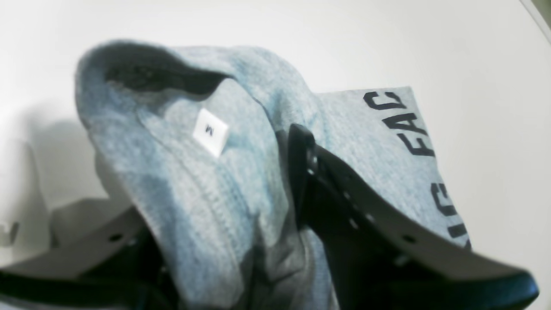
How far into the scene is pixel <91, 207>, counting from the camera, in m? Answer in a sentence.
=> The z-distance from the camera to pixel <91, 207> is 0.130 metres.
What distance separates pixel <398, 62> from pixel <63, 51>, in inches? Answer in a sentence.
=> Pixel <63, 51> lies at a distance from pixel <398, 62> of about 9.6 inches.
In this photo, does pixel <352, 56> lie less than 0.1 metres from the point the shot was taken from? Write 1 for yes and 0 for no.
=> 0
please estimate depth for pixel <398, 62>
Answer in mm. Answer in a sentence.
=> Looking through the camera, pixel <398, 62> is about 205 millimetres away.
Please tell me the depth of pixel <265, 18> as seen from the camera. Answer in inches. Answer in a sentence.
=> The distance from the camera to pixel <265, 18> is 7.0 inches.
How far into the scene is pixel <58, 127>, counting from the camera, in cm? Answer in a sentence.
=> Looking through the camera, pixel <58, 127> is about 13.1 centimetres away.
